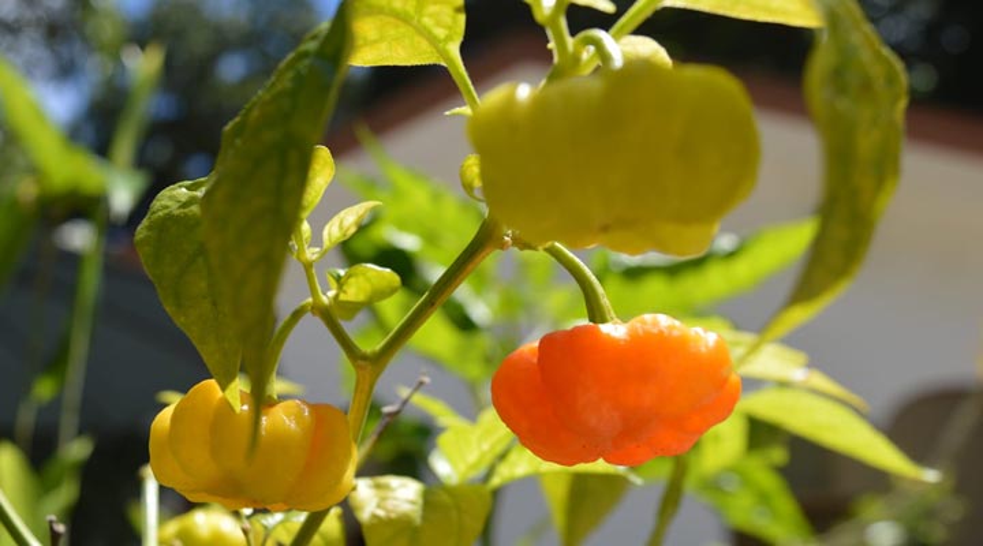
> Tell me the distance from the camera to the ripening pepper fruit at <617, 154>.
Approximately 280mm
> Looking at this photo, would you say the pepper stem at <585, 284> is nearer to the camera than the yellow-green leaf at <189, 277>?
Nope
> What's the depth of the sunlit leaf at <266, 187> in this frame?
Approximately 272mm
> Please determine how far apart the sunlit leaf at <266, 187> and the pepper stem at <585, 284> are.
Approximately 103mm
